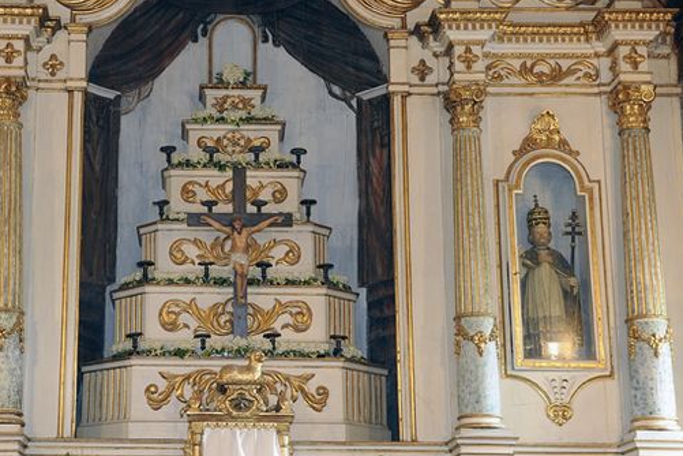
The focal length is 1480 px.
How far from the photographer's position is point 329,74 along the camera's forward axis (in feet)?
38.6

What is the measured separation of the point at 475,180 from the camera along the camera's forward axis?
10479mm

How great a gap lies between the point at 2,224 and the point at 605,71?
448 cm

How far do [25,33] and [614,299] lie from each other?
4550 mm

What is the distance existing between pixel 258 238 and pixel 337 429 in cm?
163

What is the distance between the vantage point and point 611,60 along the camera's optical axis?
10.9 meters

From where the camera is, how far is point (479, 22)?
1067 cm

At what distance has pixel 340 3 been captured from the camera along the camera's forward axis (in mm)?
11126

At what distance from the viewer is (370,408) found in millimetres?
10610

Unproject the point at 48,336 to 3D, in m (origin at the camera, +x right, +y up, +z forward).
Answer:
(-2.03, -0.75, 10.16)

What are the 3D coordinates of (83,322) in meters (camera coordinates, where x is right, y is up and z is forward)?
(-1.88, -0.69, 10.73)

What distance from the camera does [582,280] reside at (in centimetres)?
1056

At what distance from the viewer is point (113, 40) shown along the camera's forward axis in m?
11.5

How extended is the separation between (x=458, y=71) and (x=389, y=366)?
2181 mm

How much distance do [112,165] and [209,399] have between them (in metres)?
2.22

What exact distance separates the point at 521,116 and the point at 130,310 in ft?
10.4

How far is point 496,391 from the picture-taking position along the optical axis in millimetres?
10072

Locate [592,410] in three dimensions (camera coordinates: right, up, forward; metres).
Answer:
(1.71, -1.24, 10.28)
